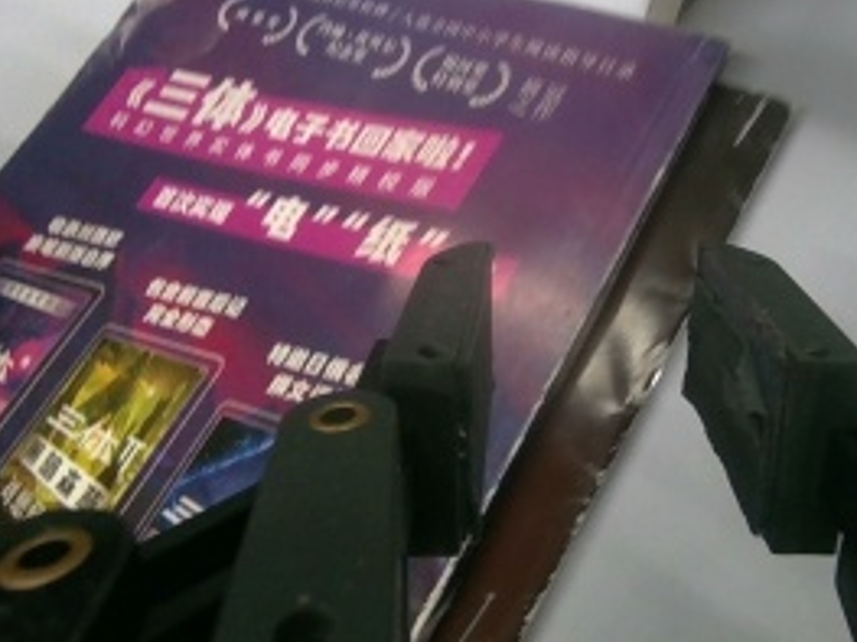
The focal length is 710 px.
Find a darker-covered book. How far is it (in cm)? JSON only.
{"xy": [656, 334], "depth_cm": 15.0}
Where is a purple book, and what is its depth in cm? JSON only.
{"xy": [262, 216], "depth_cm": 18.3}
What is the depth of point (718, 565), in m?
0.13
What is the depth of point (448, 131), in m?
0.18
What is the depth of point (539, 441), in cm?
14.4
